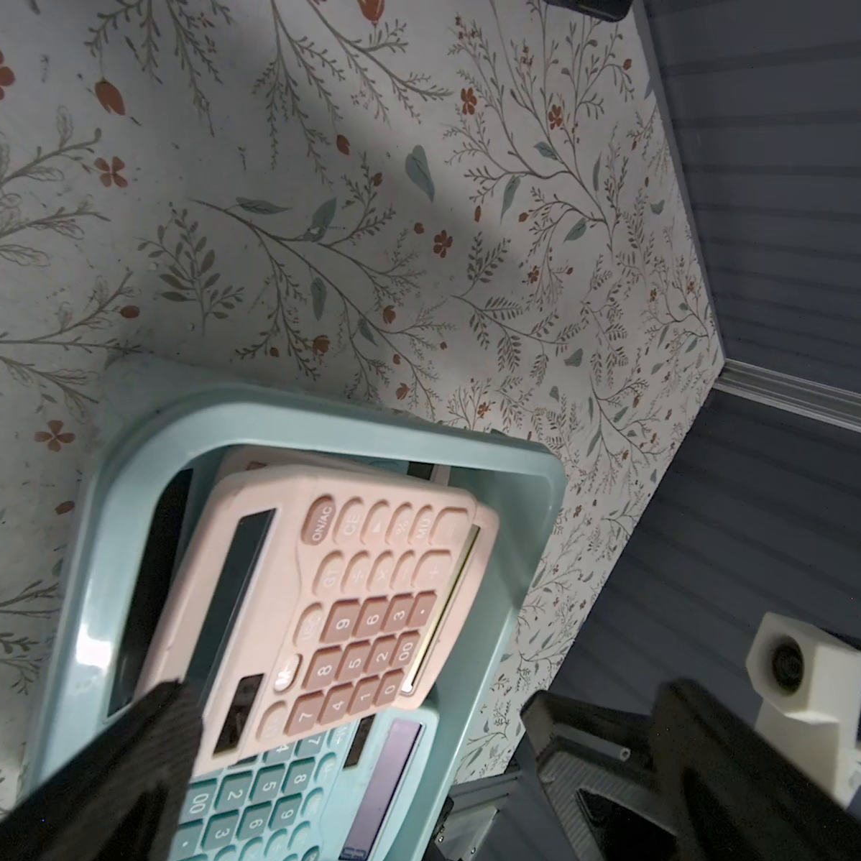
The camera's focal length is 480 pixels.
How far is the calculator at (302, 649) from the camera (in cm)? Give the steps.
Actual size ~ 11.9 cm
Opposite edges: (267, 749), (366, 469)
Apparent size = sqrt((366 - 267)**2 + (749 - 469)**2) = 297 px
Depth = focal length * actual size / apparent size = 480 * 11.9 / 297 = 19.2 cm
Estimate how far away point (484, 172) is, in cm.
33.5
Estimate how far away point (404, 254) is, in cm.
31.6
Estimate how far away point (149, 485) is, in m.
0.117
